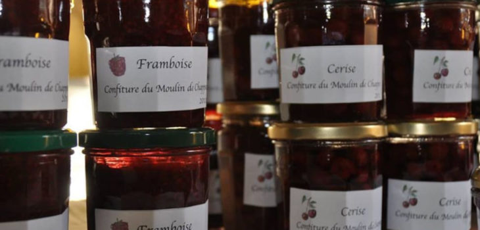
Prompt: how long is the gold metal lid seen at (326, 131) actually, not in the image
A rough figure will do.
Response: 0.08 m.

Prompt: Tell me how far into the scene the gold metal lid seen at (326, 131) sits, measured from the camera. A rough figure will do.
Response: 0.69 m.

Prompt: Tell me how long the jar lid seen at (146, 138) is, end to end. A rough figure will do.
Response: 0.09 m.

